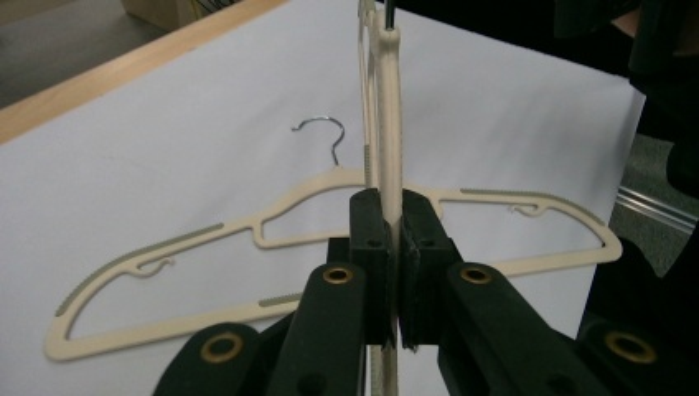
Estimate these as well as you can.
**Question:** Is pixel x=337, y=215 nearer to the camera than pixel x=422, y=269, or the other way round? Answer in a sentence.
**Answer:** Pixel x=422, y=269 is the nearer one.

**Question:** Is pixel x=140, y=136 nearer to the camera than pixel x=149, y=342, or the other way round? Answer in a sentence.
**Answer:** Pixel x=149, y=342 is the nearer one.

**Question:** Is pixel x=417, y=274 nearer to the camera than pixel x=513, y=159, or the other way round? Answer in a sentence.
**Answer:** Pixel x=417, y=274 is the nearer one.

